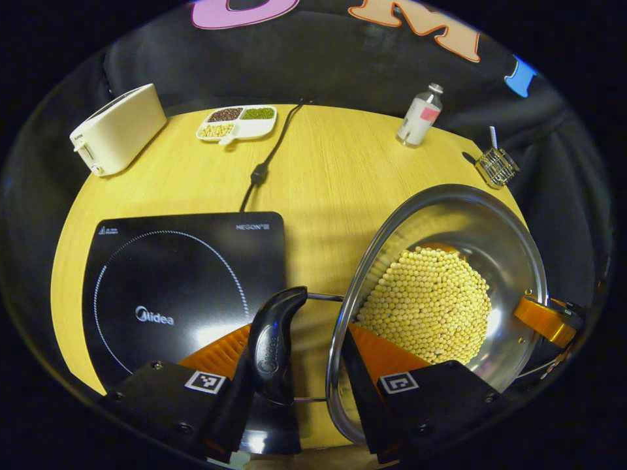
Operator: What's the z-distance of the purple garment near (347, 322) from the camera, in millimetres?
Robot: No purple garment in view, so I can't say.
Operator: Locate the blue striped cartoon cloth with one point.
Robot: There isn't a blue striped cartoon cloth in this view.
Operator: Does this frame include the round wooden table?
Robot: Yes
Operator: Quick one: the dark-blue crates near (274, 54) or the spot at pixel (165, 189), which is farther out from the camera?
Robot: No dark-blue crates in view, so I can't say.
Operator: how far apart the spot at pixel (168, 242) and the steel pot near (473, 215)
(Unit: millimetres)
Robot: Approximately 316 mm
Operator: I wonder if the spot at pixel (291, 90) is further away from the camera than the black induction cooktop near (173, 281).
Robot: Yes
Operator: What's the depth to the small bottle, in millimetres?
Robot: Approximately 302 mm
